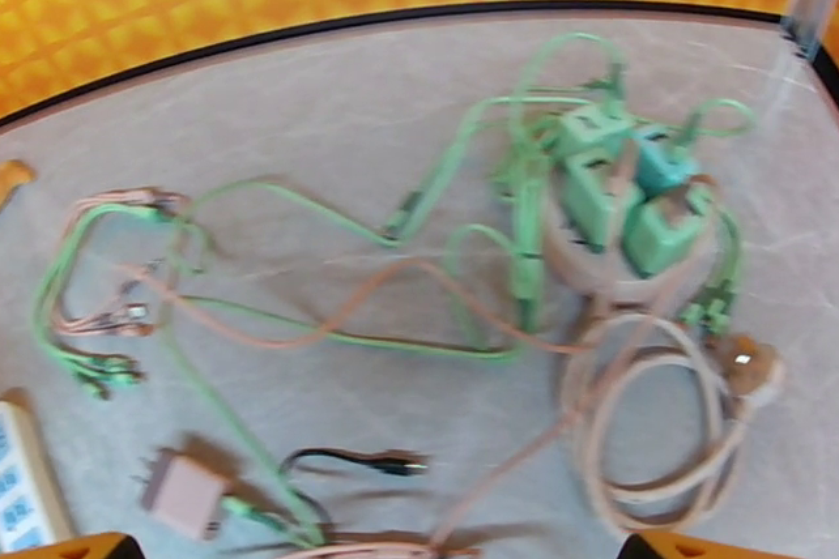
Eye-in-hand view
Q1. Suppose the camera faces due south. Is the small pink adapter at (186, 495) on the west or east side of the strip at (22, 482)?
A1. west

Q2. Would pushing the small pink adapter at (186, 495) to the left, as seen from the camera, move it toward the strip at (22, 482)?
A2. yes

